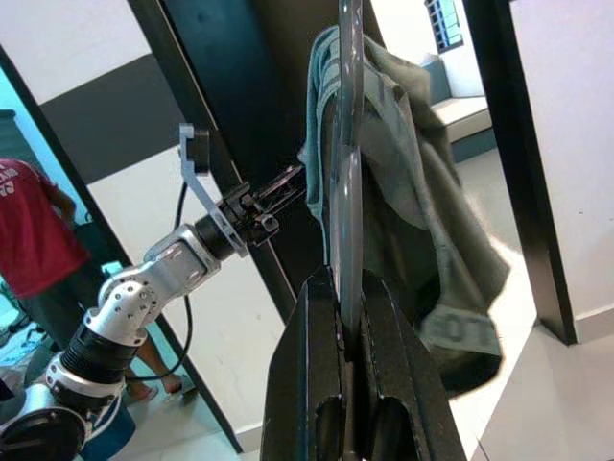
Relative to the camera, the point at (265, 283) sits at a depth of 1016 mm.
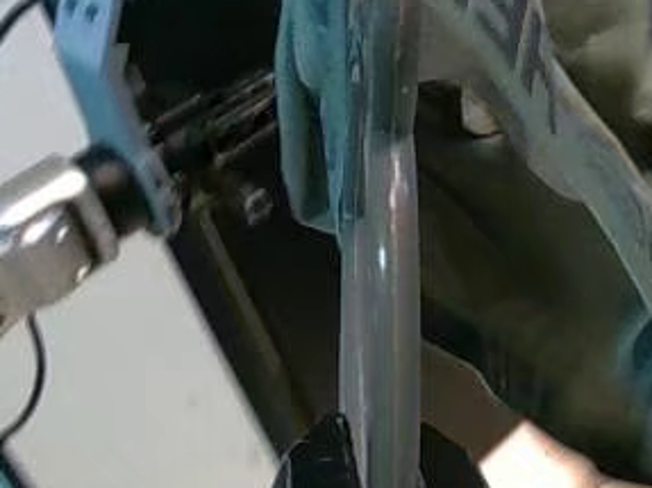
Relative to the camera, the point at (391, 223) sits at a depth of 84 mm.
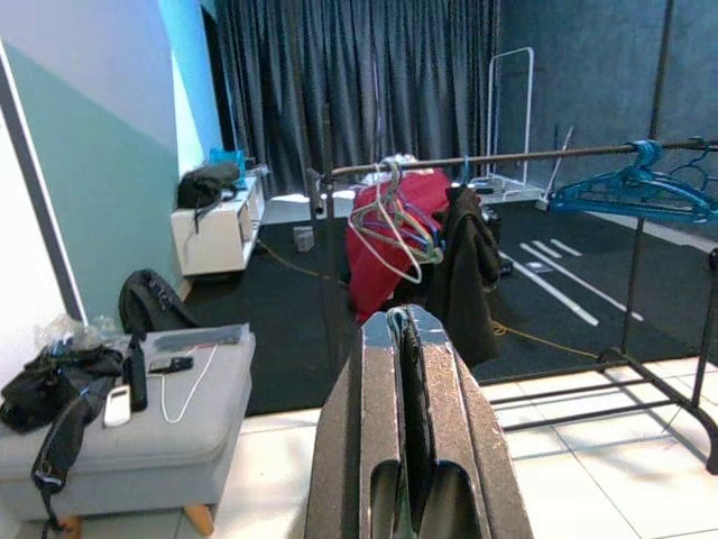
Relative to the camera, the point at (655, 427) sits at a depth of 1235 mm.
